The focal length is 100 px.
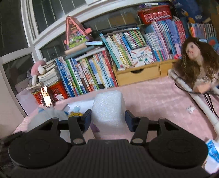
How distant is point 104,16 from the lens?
65.2 cm

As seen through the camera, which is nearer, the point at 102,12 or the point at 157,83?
the point at 157,83

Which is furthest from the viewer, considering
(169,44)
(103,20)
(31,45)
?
(31,45)

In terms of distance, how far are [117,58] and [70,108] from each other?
399mm

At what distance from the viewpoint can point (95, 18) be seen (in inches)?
26.02

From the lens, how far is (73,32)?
609 millimetres

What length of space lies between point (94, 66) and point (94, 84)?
125mm

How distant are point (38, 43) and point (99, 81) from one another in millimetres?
764

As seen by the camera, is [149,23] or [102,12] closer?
[149,23]

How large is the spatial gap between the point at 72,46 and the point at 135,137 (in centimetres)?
70.8

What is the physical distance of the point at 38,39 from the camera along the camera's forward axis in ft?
2.438

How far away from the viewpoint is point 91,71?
646 millimetres

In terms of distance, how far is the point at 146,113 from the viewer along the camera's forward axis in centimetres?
32.9

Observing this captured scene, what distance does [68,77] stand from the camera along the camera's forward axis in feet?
2.126

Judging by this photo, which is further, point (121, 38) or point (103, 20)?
point (103, 20)

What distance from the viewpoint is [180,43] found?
45.6cm

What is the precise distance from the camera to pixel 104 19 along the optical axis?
0.681m

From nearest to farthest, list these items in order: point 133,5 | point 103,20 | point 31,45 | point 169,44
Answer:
point 169,44, point 133,5, point 103,20, point 31,45

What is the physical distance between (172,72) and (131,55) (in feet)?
0.781

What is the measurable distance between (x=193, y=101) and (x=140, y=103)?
0.216 metres

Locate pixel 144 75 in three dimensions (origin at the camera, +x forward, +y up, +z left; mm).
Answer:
(539, 65, -198)

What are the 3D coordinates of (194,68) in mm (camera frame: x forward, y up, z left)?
(266, 67, -311)

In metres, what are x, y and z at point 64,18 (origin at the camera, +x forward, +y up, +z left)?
(0.636, 0.554, 0.355)
